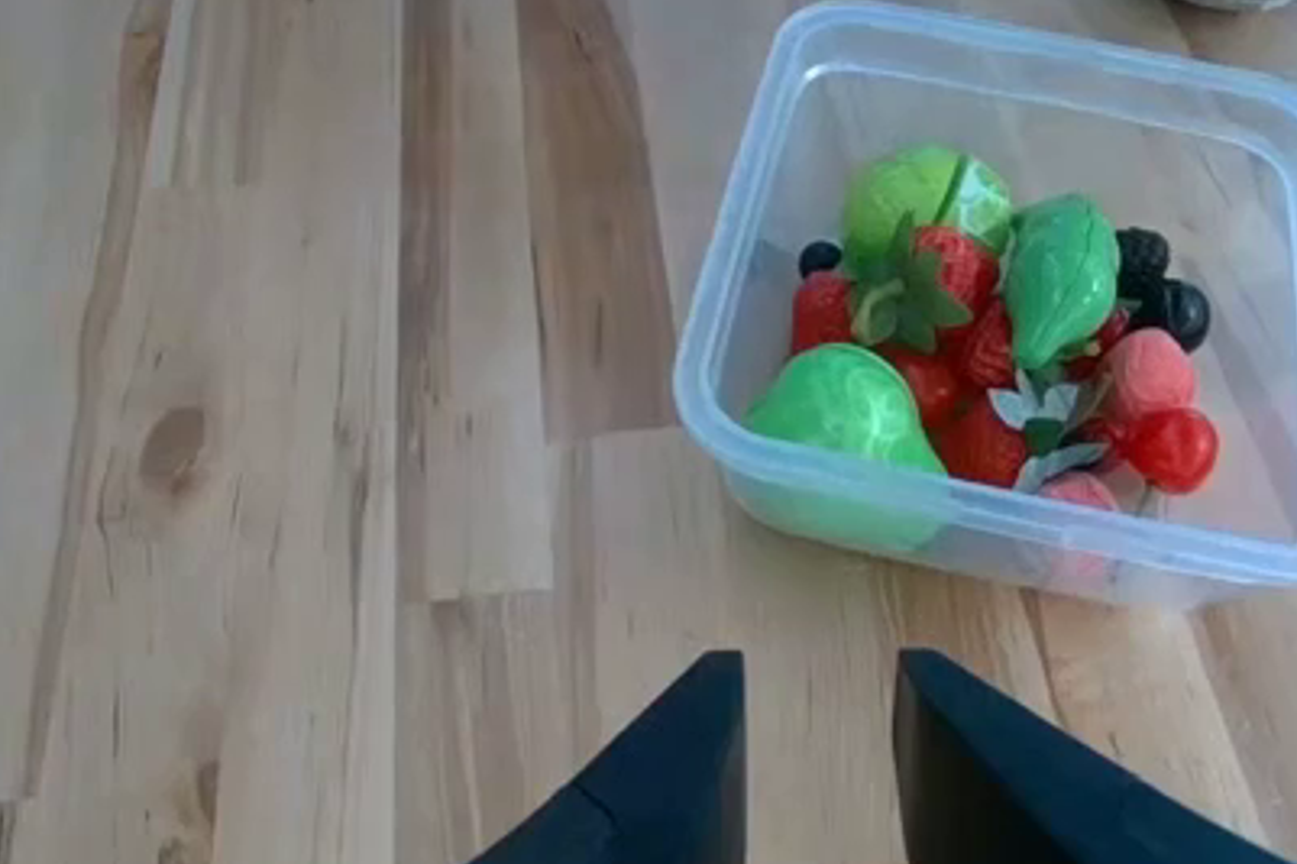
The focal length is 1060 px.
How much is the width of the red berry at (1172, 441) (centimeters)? It's about 2.5 cm across.
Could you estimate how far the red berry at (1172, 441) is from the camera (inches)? Somewhere near 12.0 in.
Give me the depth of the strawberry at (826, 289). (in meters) Looks like 0.319 m.
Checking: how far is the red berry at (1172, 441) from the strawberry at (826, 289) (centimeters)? It's about 11.0 cm.
